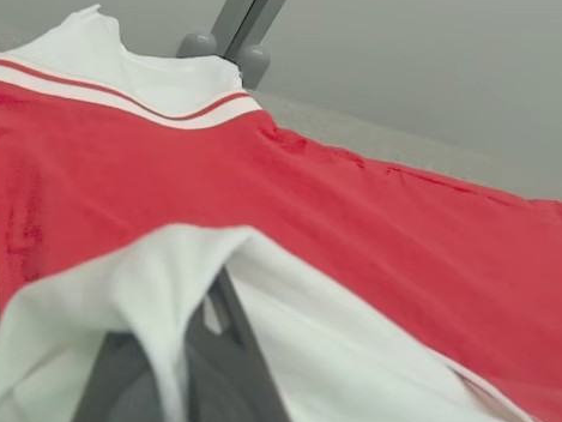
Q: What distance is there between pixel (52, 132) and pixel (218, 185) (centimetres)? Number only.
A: 8.4
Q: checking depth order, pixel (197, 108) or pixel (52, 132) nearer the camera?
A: pixel (52, 132)
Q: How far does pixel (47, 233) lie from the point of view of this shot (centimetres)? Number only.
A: 22.0
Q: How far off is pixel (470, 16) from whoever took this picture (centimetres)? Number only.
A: 71.1
